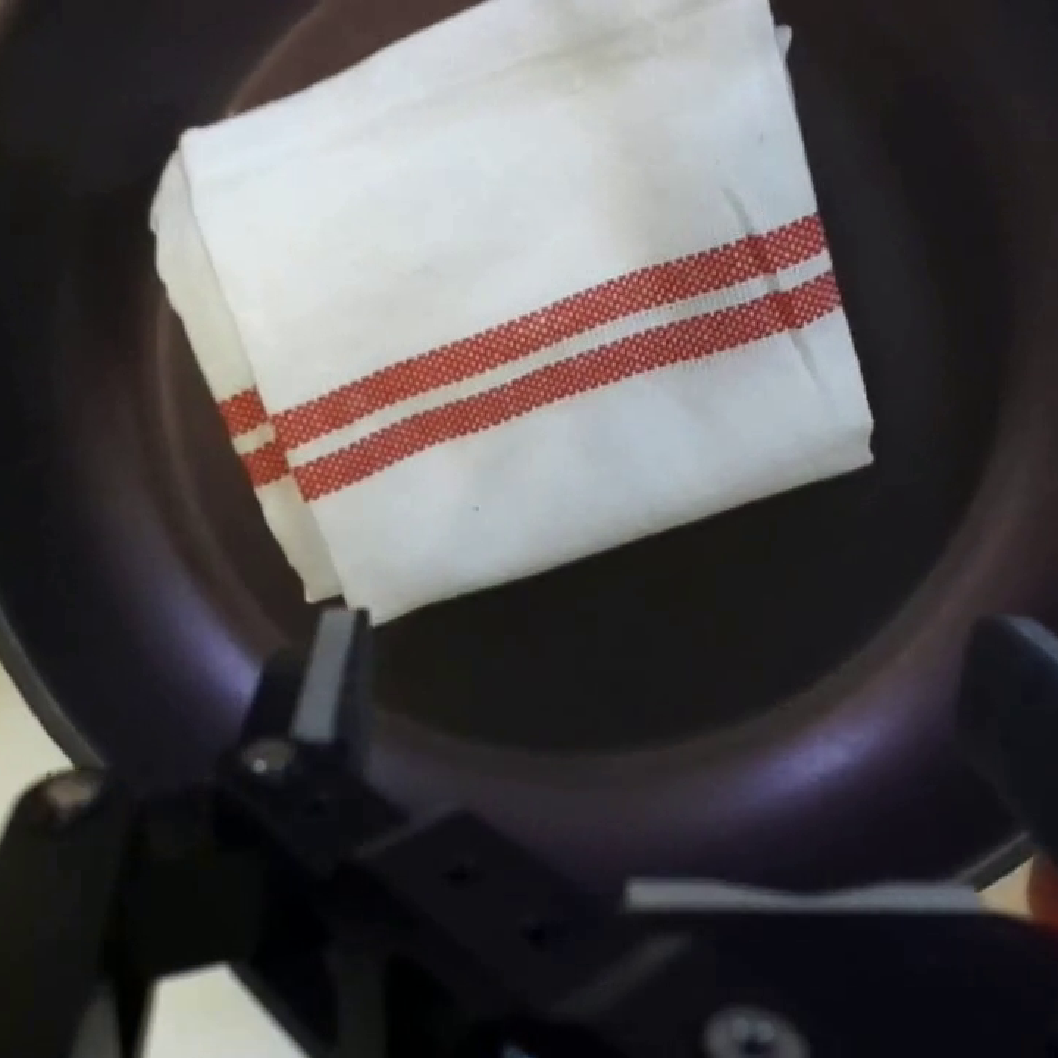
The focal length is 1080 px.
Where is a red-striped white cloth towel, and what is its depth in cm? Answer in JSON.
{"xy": [492, 252], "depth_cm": 25.7}
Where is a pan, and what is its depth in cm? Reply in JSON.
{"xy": [675, 703], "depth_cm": 31.4}
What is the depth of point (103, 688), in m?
0.282
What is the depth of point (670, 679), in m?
0.313
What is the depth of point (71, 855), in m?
0.099
